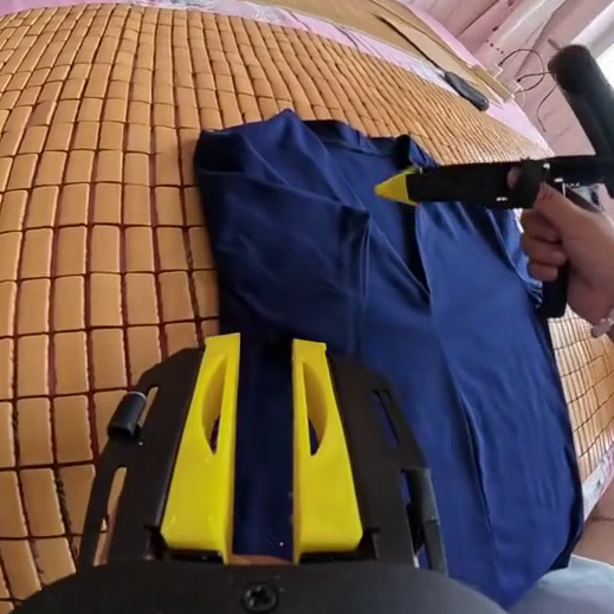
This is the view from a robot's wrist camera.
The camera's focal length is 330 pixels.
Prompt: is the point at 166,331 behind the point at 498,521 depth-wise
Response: no

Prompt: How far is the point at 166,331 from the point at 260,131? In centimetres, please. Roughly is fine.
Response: 26

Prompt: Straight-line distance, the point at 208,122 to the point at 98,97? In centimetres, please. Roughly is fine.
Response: 14

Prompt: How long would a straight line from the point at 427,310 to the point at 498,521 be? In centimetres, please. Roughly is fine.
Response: 25

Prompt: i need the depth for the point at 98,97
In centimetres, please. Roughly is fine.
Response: 29

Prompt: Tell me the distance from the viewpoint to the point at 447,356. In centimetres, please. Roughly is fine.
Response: 34

